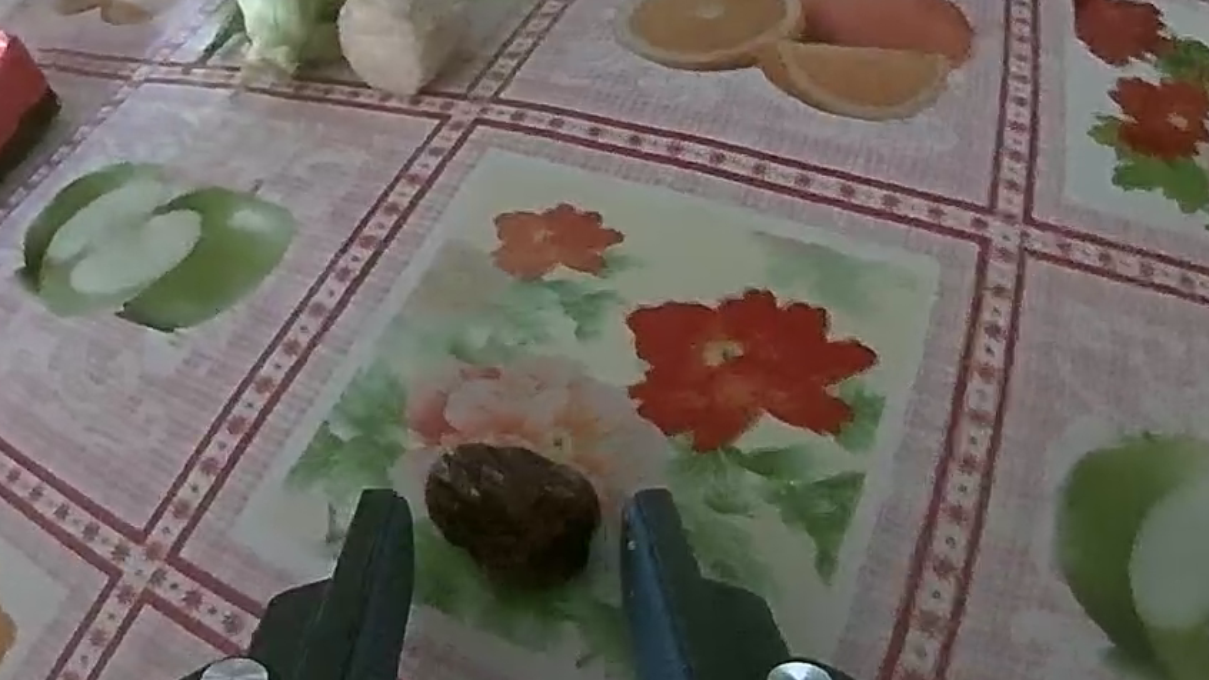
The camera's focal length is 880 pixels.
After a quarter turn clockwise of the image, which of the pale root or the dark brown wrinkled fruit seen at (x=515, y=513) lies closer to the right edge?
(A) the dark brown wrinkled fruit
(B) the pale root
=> B
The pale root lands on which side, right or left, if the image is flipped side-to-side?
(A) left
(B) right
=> B
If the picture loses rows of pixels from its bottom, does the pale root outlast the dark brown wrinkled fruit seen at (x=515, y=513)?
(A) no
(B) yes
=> B
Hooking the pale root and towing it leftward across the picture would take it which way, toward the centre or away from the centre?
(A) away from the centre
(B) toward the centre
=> A
